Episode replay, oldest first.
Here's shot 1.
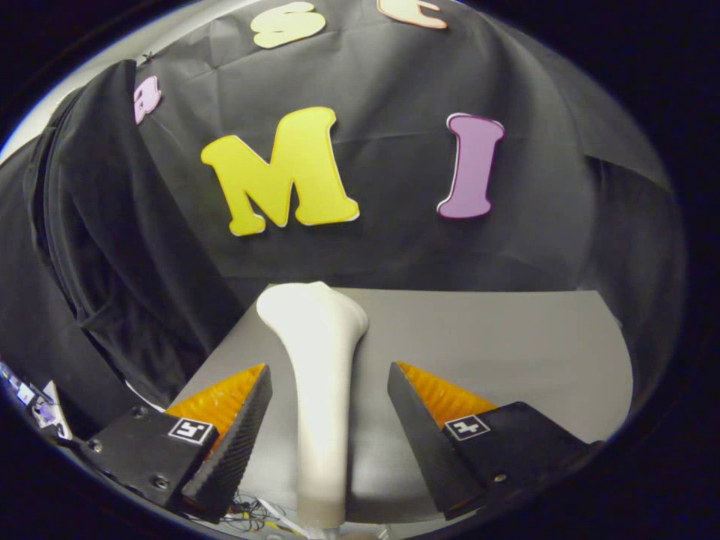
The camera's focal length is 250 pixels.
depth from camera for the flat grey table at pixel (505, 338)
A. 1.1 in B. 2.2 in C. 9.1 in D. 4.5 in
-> C.
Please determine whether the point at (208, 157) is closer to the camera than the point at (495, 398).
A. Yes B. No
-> B.
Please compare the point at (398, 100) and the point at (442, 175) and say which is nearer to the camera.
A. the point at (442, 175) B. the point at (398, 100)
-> B.
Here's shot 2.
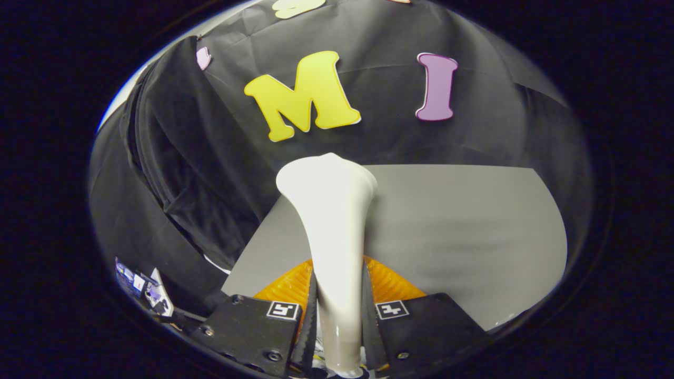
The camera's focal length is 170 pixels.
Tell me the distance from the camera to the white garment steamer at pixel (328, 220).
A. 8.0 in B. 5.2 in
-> B.
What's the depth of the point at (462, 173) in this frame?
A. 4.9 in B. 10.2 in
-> B.
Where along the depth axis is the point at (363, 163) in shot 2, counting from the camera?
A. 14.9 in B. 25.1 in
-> B.
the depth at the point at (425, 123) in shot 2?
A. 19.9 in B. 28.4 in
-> A.
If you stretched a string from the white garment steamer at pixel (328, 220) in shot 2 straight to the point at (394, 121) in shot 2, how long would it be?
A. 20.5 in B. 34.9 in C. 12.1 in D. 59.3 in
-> A.
